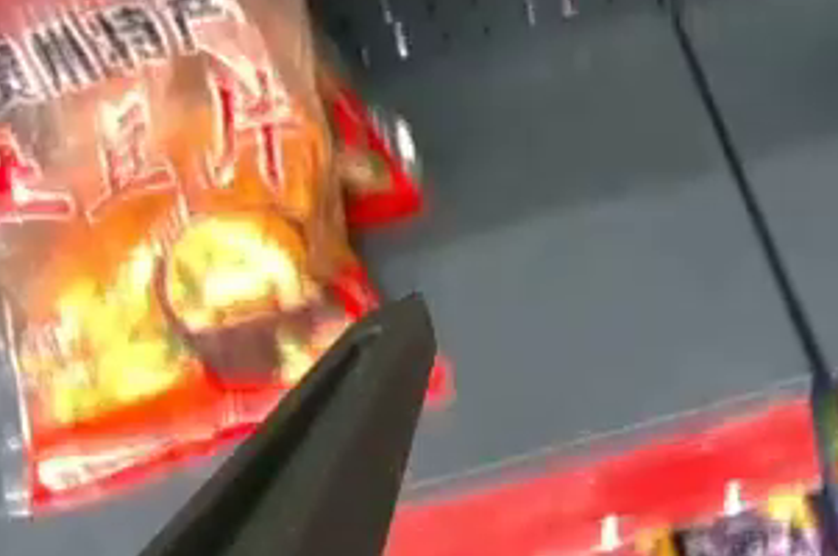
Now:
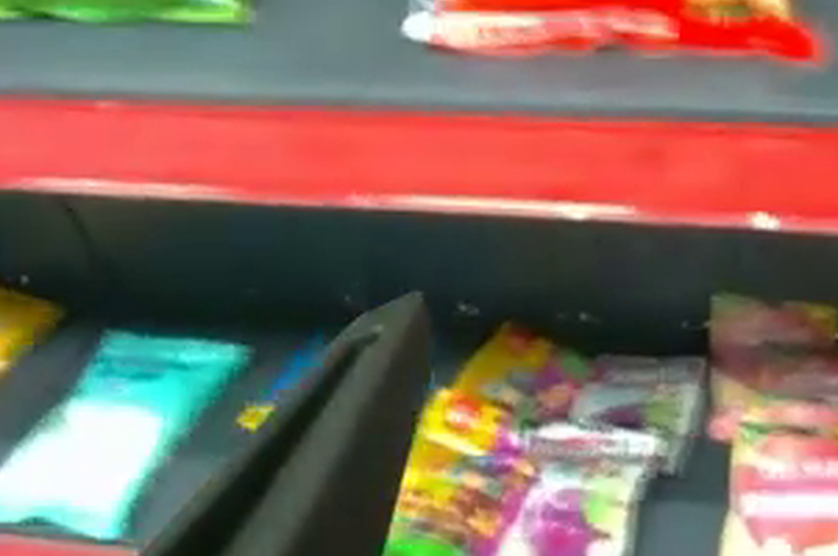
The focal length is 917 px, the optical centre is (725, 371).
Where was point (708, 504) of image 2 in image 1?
out of view
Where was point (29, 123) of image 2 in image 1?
out of view
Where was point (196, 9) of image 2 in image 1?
out of view
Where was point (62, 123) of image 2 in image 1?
out of view
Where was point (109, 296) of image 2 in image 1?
out of view
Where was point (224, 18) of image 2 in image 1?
out of view
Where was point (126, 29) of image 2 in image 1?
out of view
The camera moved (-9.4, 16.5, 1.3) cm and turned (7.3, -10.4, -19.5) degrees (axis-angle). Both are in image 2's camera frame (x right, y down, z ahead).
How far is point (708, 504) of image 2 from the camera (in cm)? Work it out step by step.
Same point in image 1: out of view, so can't triangulate
Estimated depth: about 71.5 cm
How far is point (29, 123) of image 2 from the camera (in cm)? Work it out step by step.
Same point in image 1: out of view, so can't triangulate
Estimated depth: about 40.6 cm
